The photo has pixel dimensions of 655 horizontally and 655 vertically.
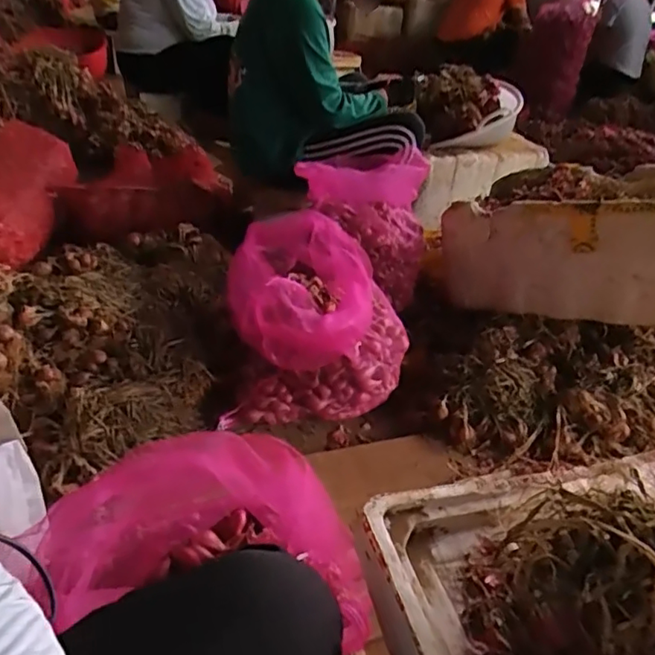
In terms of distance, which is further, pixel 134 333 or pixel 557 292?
pixel 557 292

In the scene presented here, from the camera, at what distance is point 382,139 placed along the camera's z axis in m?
1.504

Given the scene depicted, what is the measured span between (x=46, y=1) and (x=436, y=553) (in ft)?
8.443

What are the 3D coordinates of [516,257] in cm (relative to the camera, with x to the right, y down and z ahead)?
(43.6, -16.0, 131.1)

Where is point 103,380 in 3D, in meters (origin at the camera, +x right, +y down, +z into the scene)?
(-0.418, 0.100, 1.065)

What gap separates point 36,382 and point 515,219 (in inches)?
41.15

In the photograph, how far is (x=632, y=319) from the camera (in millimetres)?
1276

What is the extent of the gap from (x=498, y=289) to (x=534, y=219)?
178 millimetres

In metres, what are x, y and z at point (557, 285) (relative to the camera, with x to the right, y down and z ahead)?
(0.526, -0.096, 1.304)

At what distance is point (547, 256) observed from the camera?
4.222 feet

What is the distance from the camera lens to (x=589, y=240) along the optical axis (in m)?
1.252

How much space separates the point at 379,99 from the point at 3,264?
3.479 feet

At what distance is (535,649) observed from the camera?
1.376 ft

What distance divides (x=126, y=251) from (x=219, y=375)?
17.07 inches

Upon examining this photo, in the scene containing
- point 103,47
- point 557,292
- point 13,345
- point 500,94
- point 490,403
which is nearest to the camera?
point 13,345

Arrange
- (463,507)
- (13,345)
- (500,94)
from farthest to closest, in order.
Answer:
(500,94) → (13,345) → (463,507)

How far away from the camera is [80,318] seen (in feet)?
3.528

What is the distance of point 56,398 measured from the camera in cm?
101.3

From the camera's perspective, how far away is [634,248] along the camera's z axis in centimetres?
120.8

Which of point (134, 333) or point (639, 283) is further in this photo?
point (639, 283)

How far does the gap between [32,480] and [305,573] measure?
1.790 ft

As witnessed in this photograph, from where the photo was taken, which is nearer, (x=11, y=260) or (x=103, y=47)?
(x=11, y=260)

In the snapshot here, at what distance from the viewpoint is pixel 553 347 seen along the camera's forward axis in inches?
52.53
